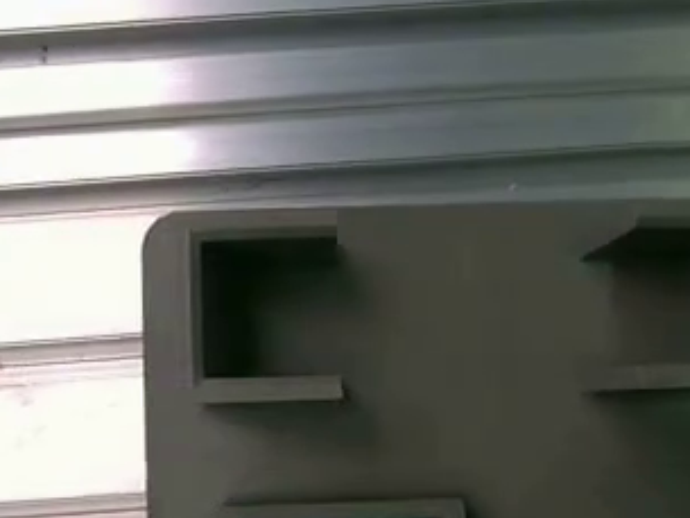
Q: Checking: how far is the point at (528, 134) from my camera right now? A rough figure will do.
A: 24 centimetres
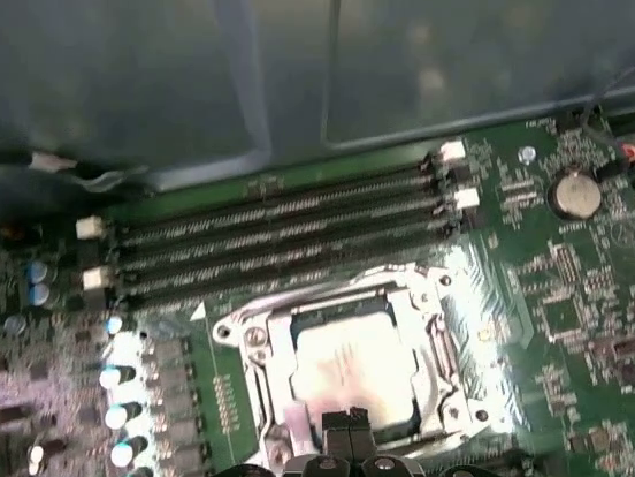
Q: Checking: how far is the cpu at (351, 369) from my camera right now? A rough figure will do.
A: 18 centimetres
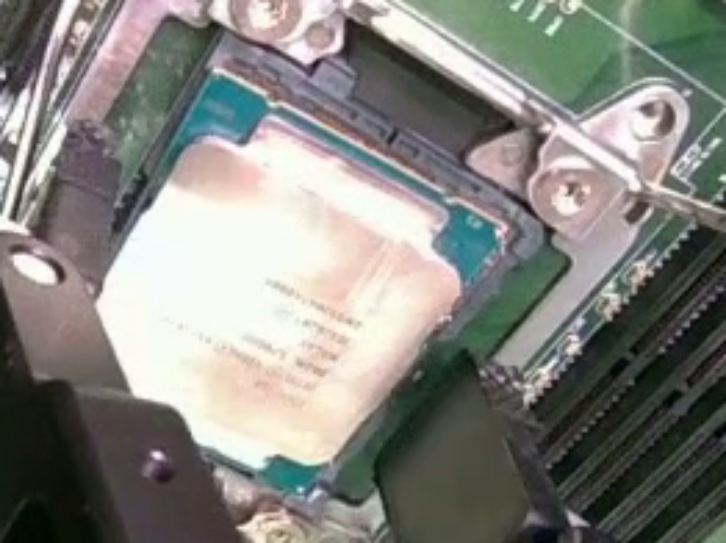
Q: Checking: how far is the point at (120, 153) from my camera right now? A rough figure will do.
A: 15 centimetres
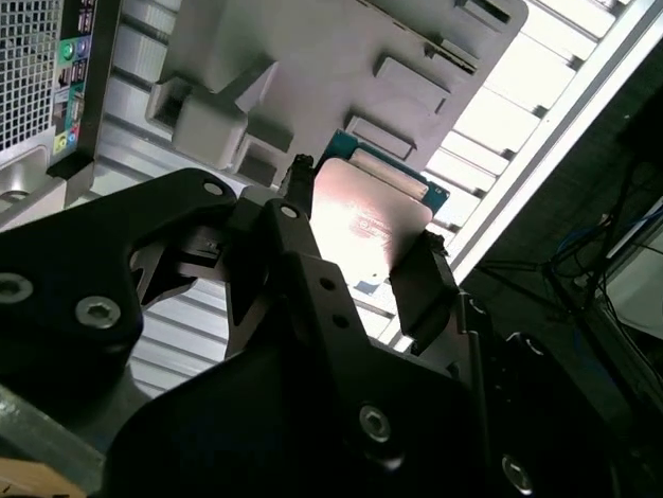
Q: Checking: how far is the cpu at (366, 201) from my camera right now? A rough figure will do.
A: 14 centimetres
